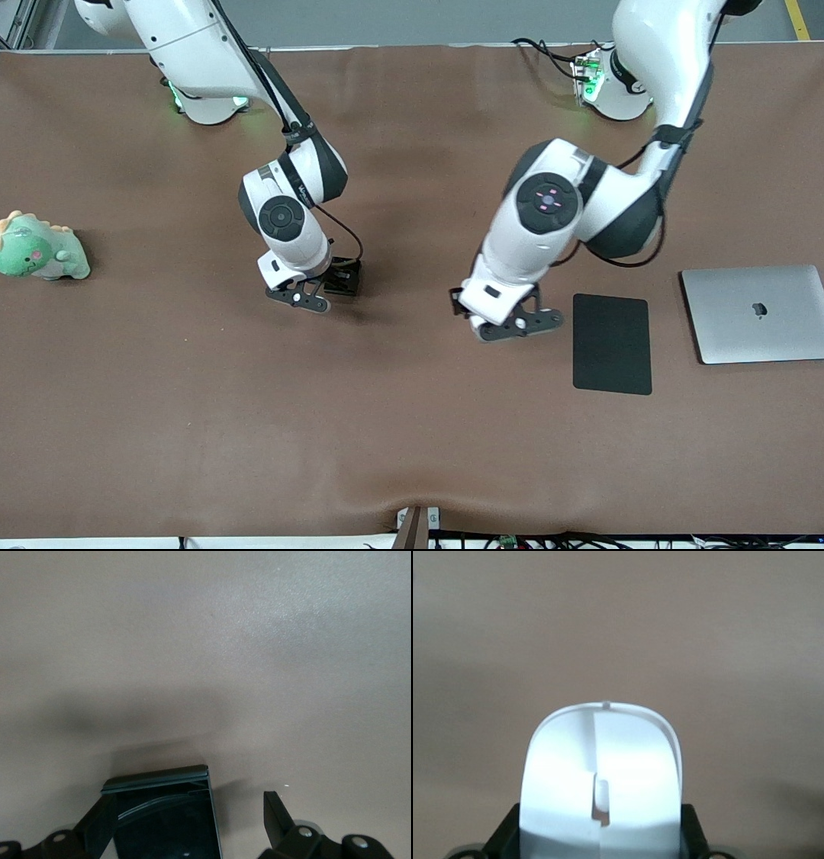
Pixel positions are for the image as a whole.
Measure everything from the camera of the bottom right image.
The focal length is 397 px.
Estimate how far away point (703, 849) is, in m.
0.123
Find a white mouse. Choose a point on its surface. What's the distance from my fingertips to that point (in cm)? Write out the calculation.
Where the fingertips would meet: pixel (602, 836), depth: about 16.4 cm
White mouse: pixel (602, 816), depth: about 13.2 cm
Forward = object depth - fingertip depth = 13.2 - 16.4 = -3.2 cm
Right of the fingertips: about 0.2 cm
Down from the fingertips: about -1.9 cm
Distance = sqrt(forward^2 + right^2 + down^2) = sqrt((-3.2)^2 + 0.2^2 + (-1.9)^2) = 3.7 cm
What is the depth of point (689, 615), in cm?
37.1
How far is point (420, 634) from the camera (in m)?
0.355
